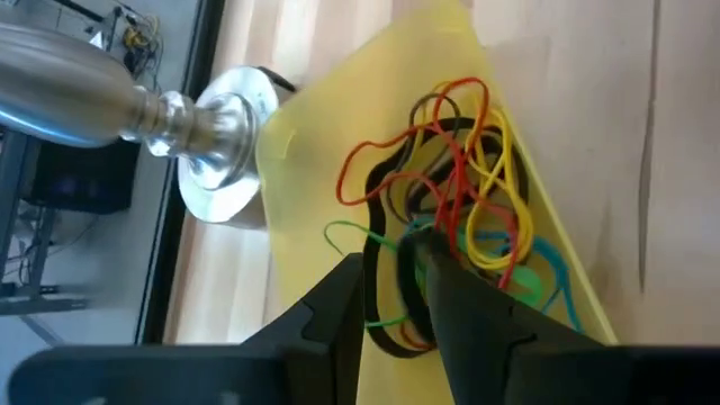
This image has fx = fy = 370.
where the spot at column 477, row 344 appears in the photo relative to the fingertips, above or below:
Below.
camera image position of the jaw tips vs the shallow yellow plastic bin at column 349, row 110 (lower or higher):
Lower.
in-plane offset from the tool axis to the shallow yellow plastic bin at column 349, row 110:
Left 1.9 centimeters, up 3.5 centimeters.
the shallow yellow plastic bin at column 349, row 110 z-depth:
20.8 centimeters.
